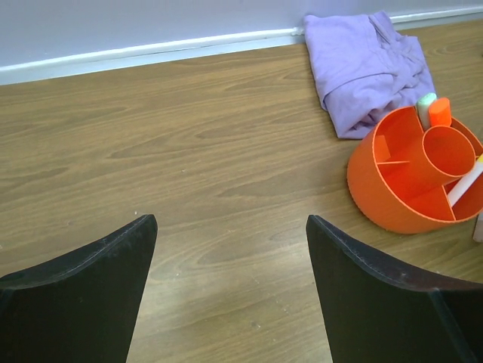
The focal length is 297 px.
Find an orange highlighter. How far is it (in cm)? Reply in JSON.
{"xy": [433, 109], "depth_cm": 33.3}
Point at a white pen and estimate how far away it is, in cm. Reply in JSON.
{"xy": [464, 185], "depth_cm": 35.3}
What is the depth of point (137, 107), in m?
0.428
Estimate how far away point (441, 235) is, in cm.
41.2
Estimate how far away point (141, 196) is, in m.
0.383
